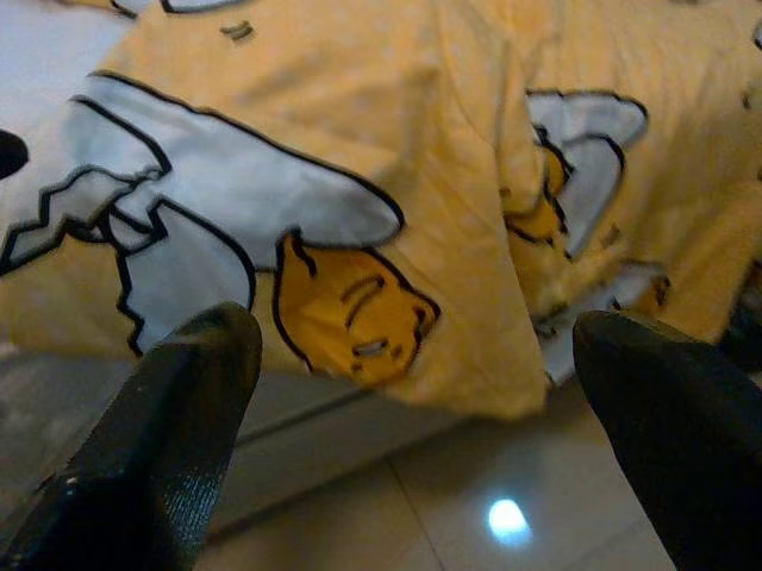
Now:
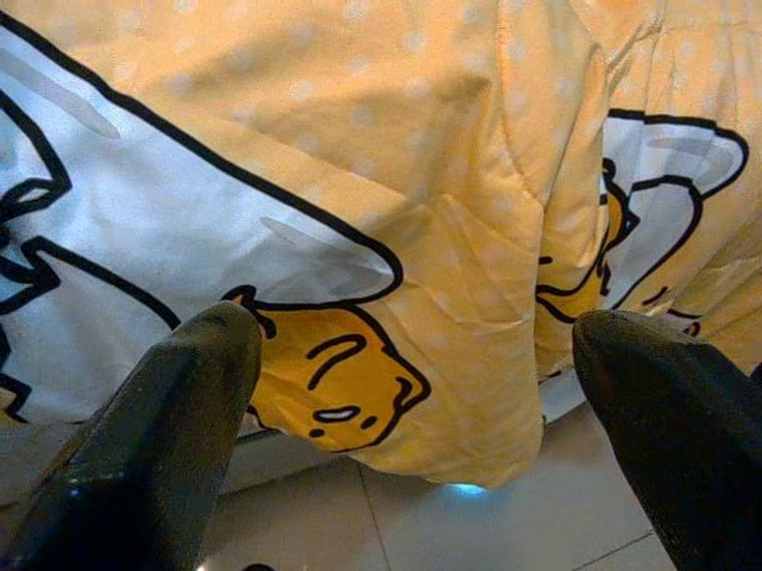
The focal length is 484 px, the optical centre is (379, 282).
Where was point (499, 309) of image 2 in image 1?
[478, 229]
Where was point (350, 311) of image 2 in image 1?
[369, 253]
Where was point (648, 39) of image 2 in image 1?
[551, 43]
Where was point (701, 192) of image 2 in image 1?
[619, 143]
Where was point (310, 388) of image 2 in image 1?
[346, 326]
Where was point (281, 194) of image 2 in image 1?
[313, 159]
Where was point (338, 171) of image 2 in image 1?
[349, 141]
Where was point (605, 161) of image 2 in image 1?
[537, 125]
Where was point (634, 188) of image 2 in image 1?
[565, 145]
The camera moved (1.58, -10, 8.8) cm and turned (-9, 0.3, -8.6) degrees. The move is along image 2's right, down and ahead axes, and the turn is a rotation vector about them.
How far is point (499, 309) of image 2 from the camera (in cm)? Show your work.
Match in image 1: (478, 229)
Lens distortion: small
With the camera's turn undone = (478, 229) rotated by (9, -0.3, 8.6) degrees = (491, 166)
Shift in y = 166 − 309 = -143 px
Pixels from centre = 166 − 282 = -116 px
Depth = (focal length × move down − pixels from centre × move ahead) ÷ shift = (484 × (-10) − (-116) × 8.8) ÷ (-143) = (-4840 − (-1020.8)) ÷ (-143) = -3819.2 ÷ (-143) = 26.7 cm
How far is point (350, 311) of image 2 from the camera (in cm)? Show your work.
Match in image 1: (369, 253)
Lens distortion: small
With the camera's turn undone = (369, 253) rotated by (9, -0.3, 8.6) degrees = (377, 174)
Shift in y = 174 − 311 = -137 px
Pixels from centre = 174 − 282 = -108 px
Depth = (focal length × move down − pixels from centre × move ahead) ÷ shift = (484 × (-10) − (-108) × 8.8) ÷ (-137) = (-4840 − (-950.4)) ÷ (-137) = -3889.6 ÷ (-137) = 28.4 cm
